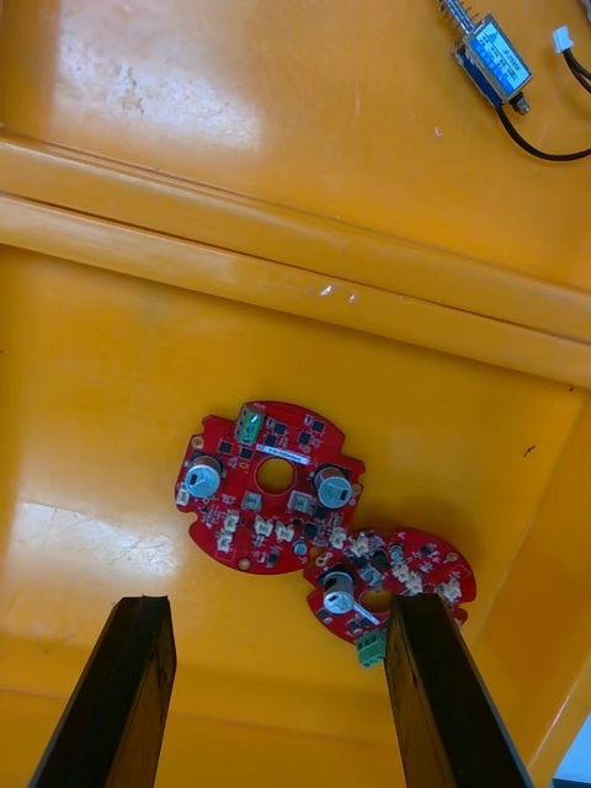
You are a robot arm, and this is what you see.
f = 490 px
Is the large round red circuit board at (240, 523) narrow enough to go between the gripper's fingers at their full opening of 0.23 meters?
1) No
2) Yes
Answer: 2)
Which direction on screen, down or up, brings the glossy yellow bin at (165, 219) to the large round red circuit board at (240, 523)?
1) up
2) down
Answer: 2)
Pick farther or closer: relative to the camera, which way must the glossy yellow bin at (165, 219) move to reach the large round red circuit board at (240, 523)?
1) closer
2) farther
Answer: 2)
